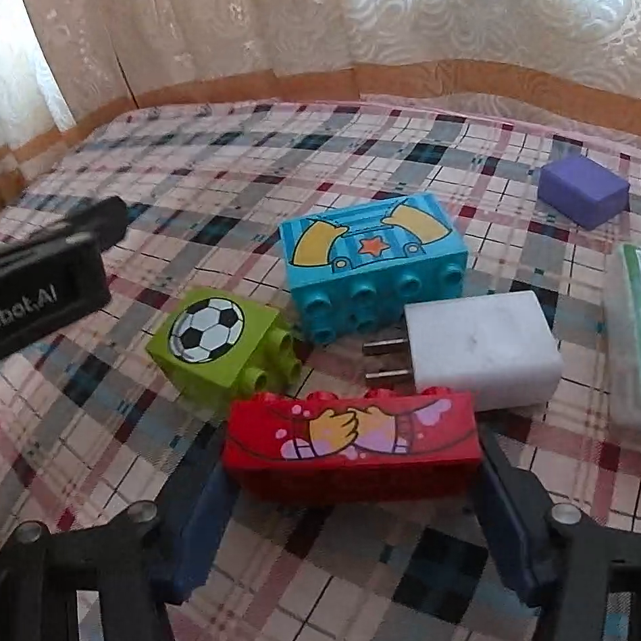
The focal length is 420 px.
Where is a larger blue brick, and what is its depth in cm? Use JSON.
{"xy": [371, 269], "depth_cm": 13.6}
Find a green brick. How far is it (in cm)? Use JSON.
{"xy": [221, 346], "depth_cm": 12.2}
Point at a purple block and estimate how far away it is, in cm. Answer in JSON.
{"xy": [582, 190], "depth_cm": 17.5}
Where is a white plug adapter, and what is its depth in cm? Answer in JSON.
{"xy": [485, 349], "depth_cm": 12.1}
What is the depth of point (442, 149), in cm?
24.4
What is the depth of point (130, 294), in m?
0.19
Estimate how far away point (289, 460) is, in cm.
9.5
